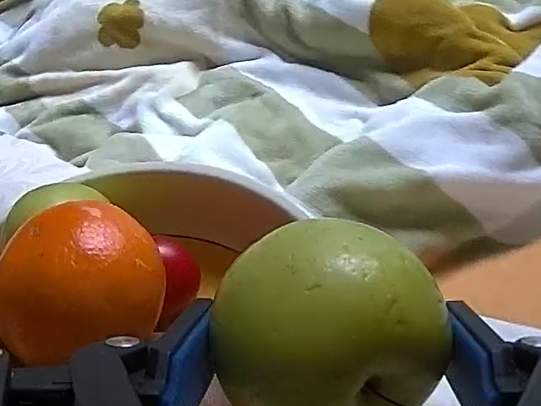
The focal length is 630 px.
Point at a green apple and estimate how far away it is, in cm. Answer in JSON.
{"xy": [327, 324], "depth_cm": 11.0}
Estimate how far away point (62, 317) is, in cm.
16.3
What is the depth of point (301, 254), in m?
0.119
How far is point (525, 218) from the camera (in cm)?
43.2
